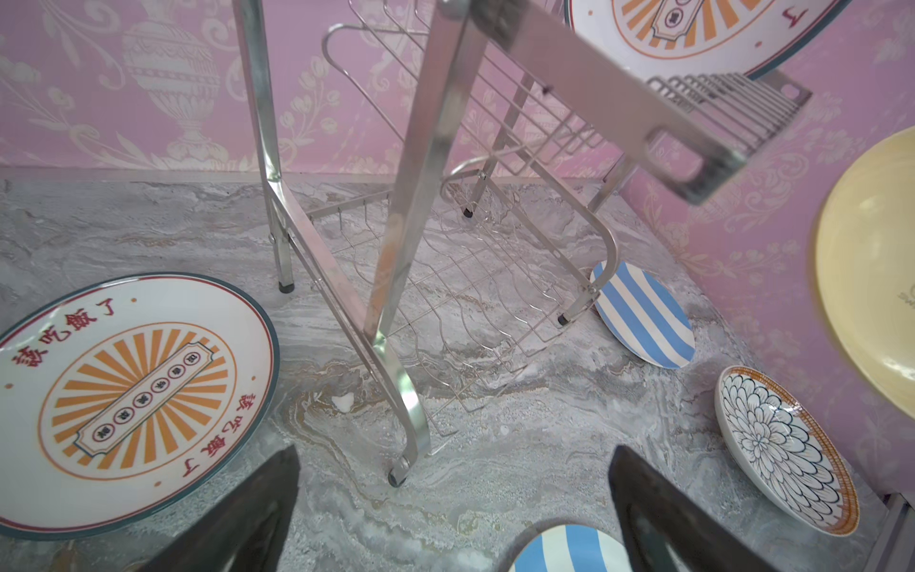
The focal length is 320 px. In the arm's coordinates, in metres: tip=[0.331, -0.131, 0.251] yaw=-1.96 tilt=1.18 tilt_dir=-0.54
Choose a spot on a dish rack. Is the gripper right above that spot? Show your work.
Dish rack: pixel (452, 289)
Where the gripper would land: (359, 528)
Gap right in the image ~ 0.083 m
Gap up in the image ~ 0.259 m
Image right, in the arm's axes = (cos(yaw), sin(yaw)) = (cos(-1.96), sin(-1.96)) = (-0.379, -0.925)
Image up, in the arm's axes = (-sin(yaw), cos(yaw)) = (0.925, -0.379)
Move = gap right * image right + gap up * image up = 0.083 * (-0.379, -0.925) + 0.259 * (0.925, -0.379) = (0.208, -0.175) m
Target = tip + move = (0.331, -0.131) + (0.208, -0.175) = (0.539, -0.306) m
Length of the move = sqrt(0.208**2 + (-0.175)**2) = 0.272 m
Lined up (within 0.02 m)? 0.272 >= 0.02, so no
